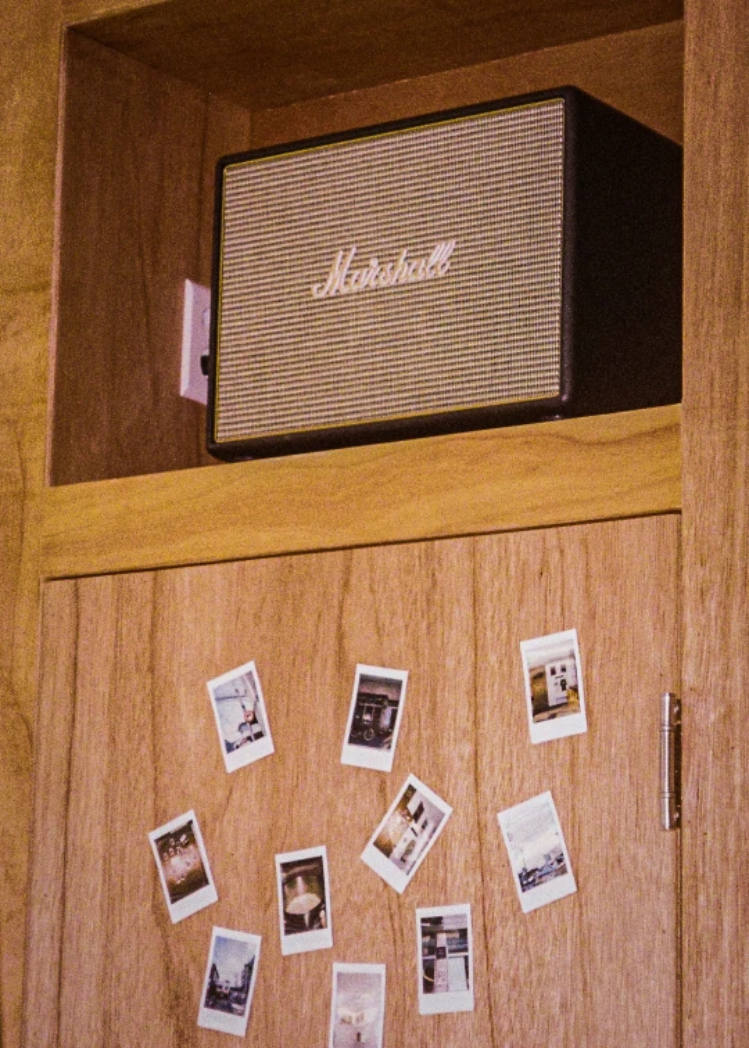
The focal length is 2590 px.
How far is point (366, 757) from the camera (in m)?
2.147
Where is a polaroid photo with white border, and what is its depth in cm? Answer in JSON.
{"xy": [537, 851], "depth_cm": 204.7}
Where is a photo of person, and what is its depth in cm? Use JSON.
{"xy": [240, 715], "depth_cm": 223.1}
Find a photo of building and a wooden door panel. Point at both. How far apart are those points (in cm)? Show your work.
Photo of building: at (409, 829), depth ≈ 211.7 cm
Wooden door panel: at (311, 796), depth ≈ 217.0 cm
Gap across the image ≈ 8.5 cm
Depth gap = 217.0 − 211.7 = 5.3 cm
Straight-line distance = √(gap across the image² + depth gap²) = √(8.5² + 5.3²) = 10.0 cm
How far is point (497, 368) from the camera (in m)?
2.163
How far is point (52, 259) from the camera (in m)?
2.417
